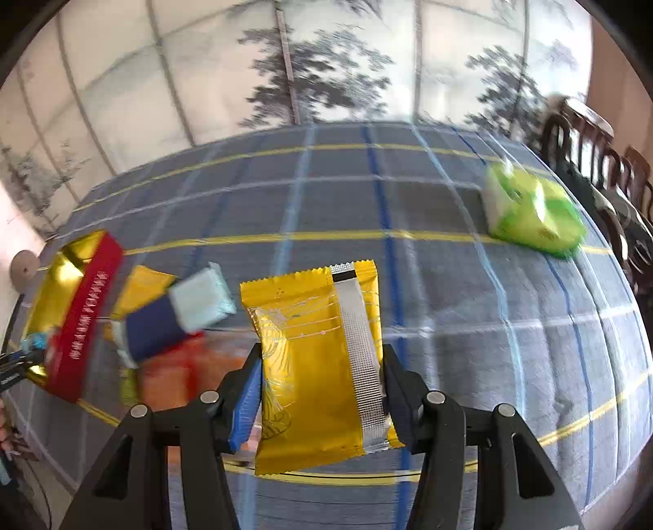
How far into the scene is the green tissue pack at pixel (x=530, y=212), counting from the camera?
190mm
I want to know how far the green tissue pack at pixel (x=530, y=212) is from pixel (x=172, y=146).
1257mm
What is the true 3D distance from pixel (x=191, y=345) to the yellow packet at pixel (x=310, y=346)?
126mm
Quick one: depth of the yellow packet at pixel (x=310, y=346)?
110mm
Distance of pixel (x=177, y=418) from the lens?
66mm
What's the z-distance of pixel (x=128, y=144) from the camera?
785mm
Give the depth of pixel (x=191, y=345) relative to the camera.
181mm
